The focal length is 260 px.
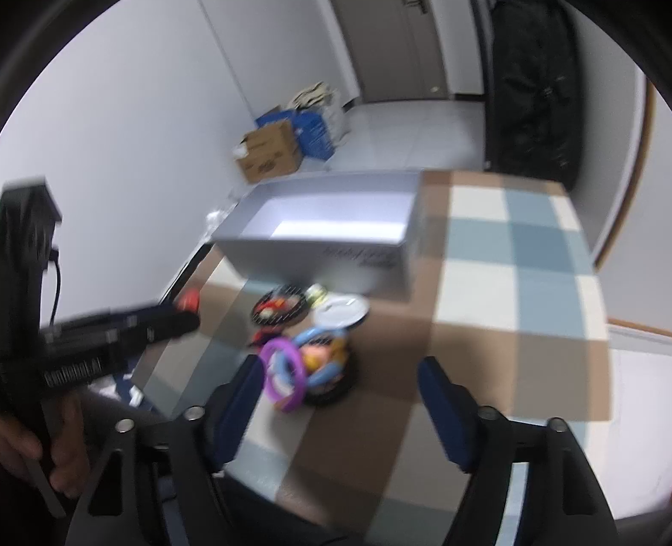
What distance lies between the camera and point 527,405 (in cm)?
11.5

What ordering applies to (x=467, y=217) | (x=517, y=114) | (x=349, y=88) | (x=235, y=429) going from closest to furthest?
(x=235, y=429) < (x=467, y=217) < (x=517, y=114) < (x=349, y=88)

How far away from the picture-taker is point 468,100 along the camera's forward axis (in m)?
1.739

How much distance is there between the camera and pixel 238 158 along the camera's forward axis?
1067 millimetres

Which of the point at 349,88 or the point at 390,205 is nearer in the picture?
the point at 390,205

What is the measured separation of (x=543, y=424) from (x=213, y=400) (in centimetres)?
17.7

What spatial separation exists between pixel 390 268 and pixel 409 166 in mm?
1140

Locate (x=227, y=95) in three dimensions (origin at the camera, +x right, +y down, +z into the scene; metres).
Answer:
(-0.535, -0.882, 0.999)

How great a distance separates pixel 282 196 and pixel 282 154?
0.904m

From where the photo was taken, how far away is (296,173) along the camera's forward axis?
3.676ft

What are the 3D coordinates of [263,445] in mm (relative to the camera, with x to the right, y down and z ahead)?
(-51, 117, 148)

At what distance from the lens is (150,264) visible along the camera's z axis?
0.850 meters

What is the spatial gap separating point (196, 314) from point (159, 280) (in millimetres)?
972

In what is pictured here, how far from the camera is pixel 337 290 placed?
215 millimetres

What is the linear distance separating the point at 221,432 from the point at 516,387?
16.3 cm

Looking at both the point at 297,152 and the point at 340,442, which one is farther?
the point at 297,152

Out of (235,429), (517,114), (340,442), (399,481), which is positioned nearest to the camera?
(235,429)

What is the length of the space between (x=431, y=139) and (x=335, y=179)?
137.1 cm

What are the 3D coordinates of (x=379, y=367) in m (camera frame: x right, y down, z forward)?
(0.029, 0.063, 0.167)

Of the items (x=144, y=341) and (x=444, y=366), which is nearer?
(x=144, y=341)

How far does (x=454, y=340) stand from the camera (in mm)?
163

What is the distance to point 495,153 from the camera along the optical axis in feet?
1.457

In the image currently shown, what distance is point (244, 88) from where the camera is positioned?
108.3 centimetres
